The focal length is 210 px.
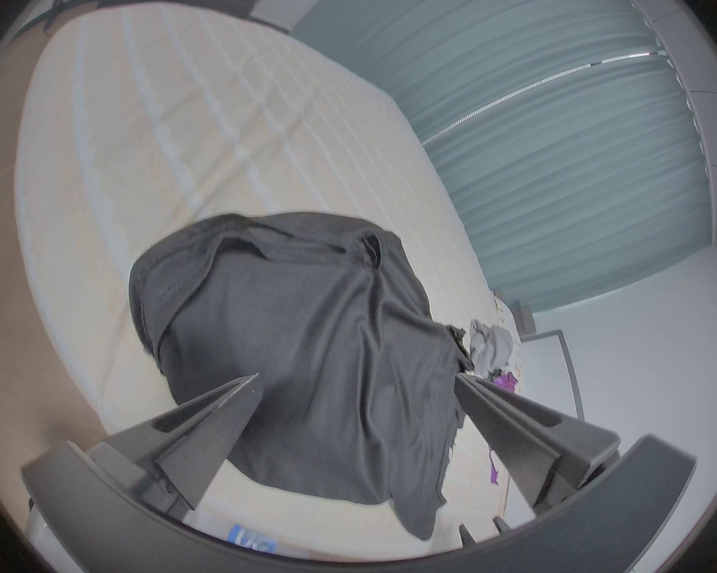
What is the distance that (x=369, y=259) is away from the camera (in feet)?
0.965

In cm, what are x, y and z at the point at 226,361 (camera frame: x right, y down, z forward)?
(-9.4, 5.4, 13.1)

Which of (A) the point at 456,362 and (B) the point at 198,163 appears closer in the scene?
(B) the point at 198,163

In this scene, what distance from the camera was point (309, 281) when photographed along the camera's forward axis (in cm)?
21.5

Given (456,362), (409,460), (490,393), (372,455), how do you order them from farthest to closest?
1. (456,362)
2. (409,460)
3. (372,455)
4. (490,393)

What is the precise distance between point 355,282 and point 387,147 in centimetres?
49.2

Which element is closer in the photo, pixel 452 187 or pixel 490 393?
pixel 490 393

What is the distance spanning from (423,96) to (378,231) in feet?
4.864

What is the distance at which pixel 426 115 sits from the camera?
114.6 cm

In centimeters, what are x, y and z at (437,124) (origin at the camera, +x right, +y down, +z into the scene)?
(54.5, -110.7, 115.3)

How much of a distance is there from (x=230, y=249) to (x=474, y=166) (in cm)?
160.2

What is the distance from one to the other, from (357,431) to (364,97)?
0.890 m

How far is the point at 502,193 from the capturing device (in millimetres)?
1212

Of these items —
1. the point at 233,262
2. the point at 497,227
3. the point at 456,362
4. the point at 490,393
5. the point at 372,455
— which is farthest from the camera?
the point at 497,227

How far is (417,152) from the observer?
864 mm

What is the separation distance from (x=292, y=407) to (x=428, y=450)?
26.8cm

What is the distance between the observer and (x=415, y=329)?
0.347m

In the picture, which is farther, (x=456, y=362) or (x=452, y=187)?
(x=452, y=187)

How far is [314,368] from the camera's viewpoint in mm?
187

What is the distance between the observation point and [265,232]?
0.615 feet

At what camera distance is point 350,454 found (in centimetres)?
18.3

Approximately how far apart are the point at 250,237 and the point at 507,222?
169.1 centimetres

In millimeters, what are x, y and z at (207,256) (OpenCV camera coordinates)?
(-120, -23, 144)
